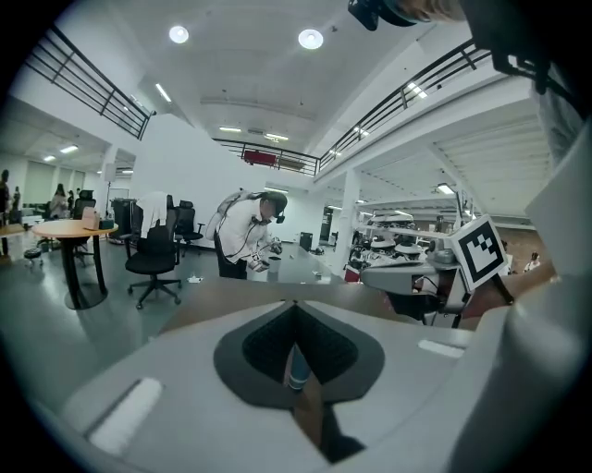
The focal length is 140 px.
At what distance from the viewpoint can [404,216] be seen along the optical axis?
1.728 m

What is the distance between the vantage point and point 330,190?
5.525 metres

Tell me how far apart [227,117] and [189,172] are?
5.045 m

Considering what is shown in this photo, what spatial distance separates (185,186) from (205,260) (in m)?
1.876

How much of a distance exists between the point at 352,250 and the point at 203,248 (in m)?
3.392

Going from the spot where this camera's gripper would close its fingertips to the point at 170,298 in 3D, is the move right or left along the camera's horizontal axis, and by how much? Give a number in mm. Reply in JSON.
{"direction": "left", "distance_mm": 1410}

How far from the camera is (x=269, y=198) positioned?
1168 millimetres

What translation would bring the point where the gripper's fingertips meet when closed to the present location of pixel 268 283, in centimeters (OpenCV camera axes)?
(-11.4, 14.0, 42.9)

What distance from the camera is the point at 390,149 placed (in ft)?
5.553

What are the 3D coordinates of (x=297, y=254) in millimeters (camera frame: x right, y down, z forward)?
(73, 631, 4489)

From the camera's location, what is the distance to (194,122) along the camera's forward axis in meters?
4.500

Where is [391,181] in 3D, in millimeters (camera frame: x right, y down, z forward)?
(2714, -1511, 3336)

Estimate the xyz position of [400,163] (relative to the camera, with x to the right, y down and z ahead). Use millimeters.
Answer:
(2194, -1512, 2330)

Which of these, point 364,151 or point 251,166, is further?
point 251,166

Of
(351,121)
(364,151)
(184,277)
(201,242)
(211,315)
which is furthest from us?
(351,121)

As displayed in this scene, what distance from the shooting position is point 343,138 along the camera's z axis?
3.404m

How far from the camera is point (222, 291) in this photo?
0.408 meters

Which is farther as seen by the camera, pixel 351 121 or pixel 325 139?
pixel 325 139

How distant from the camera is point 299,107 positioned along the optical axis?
15.041ft

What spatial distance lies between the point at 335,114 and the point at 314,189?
289.0 centimetres

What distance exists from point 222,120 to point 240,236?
7945 millimetres

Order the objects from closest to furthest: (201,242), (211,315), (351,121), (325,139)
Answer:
1. (211,315)
2. (201,242)
3. (351,121)
4. (325,139)

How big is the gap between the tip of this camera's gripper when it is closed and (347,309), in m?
0.408

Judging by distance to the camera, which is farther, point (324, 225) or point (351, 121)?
point (324, 225)

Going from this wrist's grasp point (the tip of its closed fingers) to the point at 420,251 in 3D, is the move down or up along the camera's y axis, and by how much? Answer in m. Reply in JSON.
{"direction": "down", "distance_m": 0.165}

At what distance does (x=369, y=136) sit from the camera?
2.004 m

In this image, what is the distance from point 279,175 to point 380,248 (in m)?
4.100
